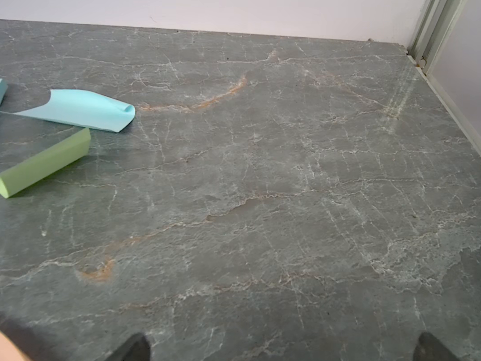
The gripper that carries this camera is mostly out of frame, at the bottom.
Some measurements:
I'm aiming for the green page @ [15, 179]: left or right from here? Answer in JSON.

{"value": "left"}

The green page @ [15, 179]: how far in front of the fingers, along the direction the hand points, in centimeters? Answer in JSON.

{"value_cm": 11.3}

